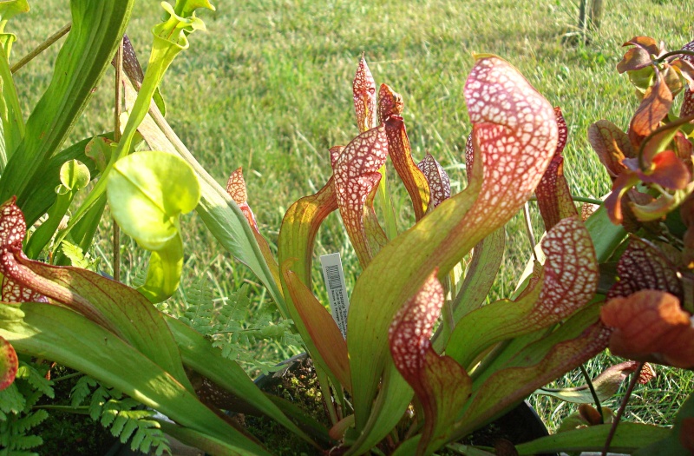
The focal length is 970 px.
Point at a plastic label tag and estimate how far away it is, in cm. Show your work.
Location: (336, 289)
Opposite edges: (329, 254), (344, 336)
Size in the image = √((344 − 329)² + (336 − 254)²) = 83 px
True size ≈ 7.3 cm
Distance = focal length × true size / size in the image = 970 × 7.3 / 83 = 85.3 cm
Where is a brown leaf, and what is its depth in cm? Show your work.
Location: (651, 110)
Opposite edges: (632, 144), (664, 82)
Size in the image = √((664 − 632)² + (144 − 82)²) = 70 px
True size ≈ 5.0 cm
Distance = focal length × true size / size in the image = 970 × 5.0 / 70 = 69.3 cm
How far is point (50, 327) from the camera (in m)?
0.709
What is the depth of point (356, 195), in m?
0.768
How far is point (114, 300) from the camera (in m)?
0.736
